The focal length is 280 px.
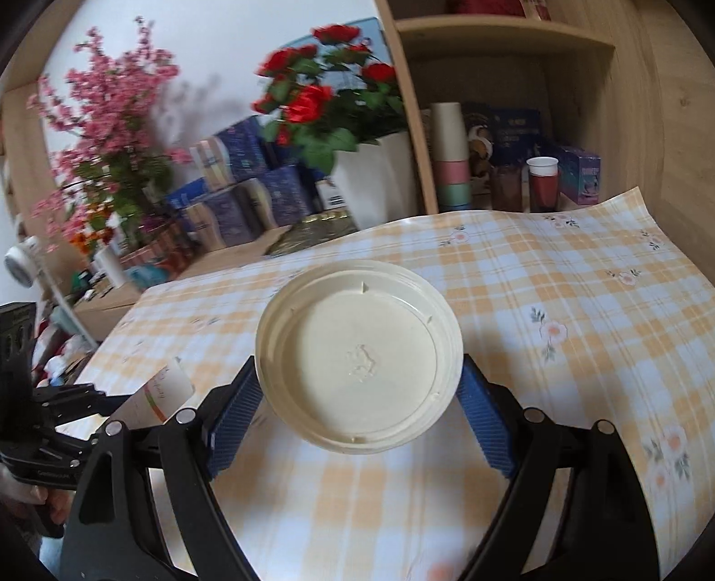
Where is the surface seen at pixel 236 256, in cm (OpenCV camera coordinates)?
(-31.9, -8.8, 68.7)

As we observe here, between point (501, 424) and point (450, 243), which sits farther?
point (450, 243)

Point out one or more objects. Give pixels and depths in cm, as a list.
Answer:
- round cream plastic lid (360,355): 12.1 cm
- package (163,391): 15.4 cm
- red cup (544,183): 40.7 cm

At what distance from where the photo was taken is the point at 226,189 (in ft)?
2.210

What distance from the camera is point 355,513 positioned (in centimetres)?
15.0

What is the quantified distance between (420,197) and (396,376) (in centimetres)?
46.9

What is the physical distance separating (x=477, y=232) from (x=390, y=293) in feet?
1.088

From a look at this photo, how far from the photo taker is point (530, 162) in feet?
1.362

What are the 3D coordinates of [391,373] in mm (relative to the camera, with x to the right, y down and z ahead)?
(14, 35, 115)

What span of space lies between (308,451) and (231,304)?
0.991ft

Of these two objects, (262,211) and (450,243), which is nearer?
(450,243)

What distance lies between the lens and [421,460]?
17.4 cm

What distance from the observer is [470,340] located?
25.2 centimetres

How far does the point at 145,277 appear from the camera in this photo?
0.677m

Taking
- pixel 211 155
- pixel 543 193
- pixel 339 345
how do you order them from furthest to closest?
pixel 211 155, pixel 543 193, pixel 339 345

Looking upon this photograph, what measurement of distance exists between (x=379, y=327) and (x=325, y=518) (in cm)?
15.3

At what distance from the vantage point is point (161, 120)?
2.375 ft

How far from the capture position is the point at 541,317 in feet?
0.796
